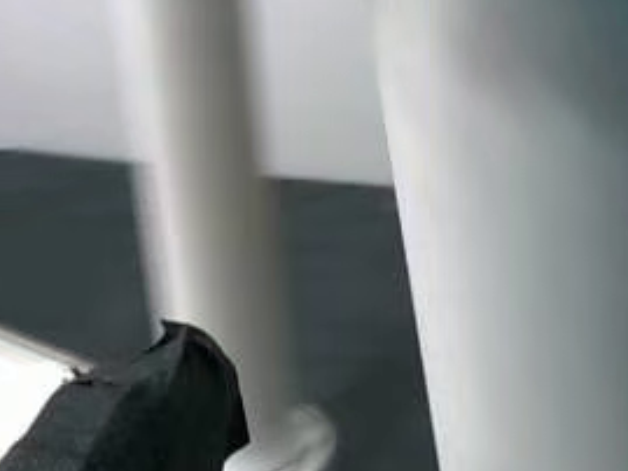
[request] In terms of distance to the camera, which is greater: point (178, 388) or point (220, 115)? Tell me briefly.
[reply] I'd go with point (220, 115).
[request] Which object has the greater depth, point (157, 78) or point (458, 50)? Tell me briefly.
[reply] I think point (157, 78).
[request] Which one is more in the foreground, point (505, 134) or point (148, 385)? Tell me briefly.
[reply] The closer one is point (148, 385).
